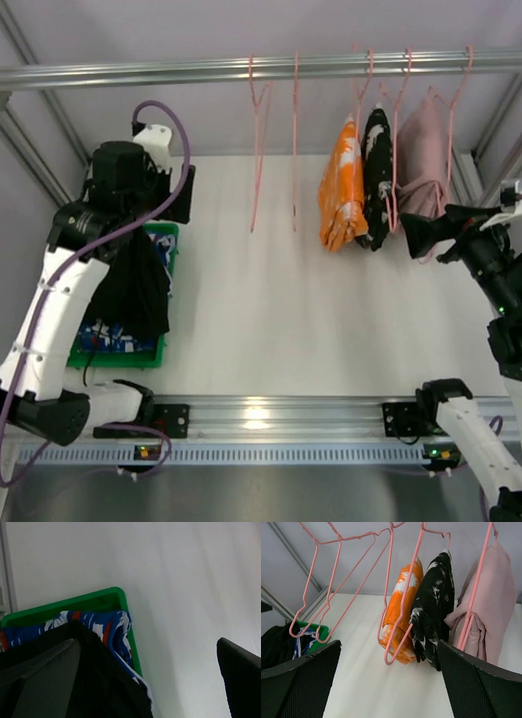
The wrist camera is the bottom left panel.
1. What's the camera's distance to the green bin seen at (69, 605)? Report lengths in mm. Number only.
451
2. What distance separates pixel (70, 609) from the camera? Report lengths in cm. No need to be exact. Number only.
46
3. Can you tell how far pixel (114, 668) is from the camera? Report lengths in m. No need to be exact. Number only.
0.34
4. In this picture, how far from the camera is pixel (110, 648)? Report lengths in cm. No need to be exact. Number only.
35
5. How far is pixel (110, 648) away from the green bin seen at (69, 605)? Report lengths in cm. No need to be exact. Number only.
15
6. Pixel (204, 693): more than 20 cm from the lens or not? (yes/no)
yes
